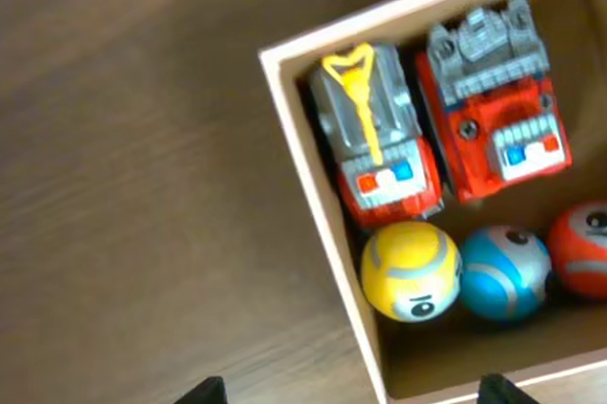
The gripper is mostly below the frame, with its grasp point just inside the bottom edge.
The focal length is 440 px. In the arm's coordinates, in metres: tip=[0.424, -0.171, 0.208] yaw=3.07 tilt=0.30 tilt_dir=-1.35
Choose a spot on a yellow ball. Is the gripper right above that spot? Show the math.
Yellow ball: pixel (413, 262)
Spot straight below the gripper: (380, 262)
Gap right in the image ≈ 0.017 m
Gap up in the image ≈ 0.001 m
Image right, in the arm's axes = (cos(yaw), sin(yaw)) = (cos(3.07), sin(3.07)) = (-0.997, 0.072)
Image up, in the arm's axes = (-sin(yaw), cos(yaw)) = (-0.072, -0.997)
Move = gap right × image right + gap up × image up = 0.017 × (-0.997, 0.072) + 0.001 × (-0.072, -0.997) = (-0.017, 0.000) m
Target = tip + move = (0.424, -0.171) + (-0.017, 0.000) = (0.407, -0.171) m
Distance to move = √((-0.017)² + 0.000²) = 0.017 m
Lined up (within 0.02 m)? 0.017 < 0.02, so yes
